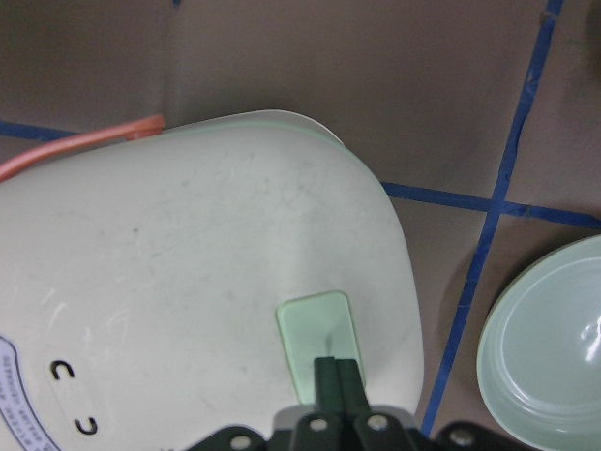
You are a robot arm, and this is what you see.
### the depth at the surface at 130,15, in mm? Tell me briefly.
297 millimetres.

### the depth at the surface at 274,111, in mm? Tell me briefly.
303 millimetres.

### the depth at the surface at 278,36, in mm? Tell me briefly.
300 millimetres.

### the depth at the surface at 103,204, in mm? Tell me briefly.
148 millimetres.

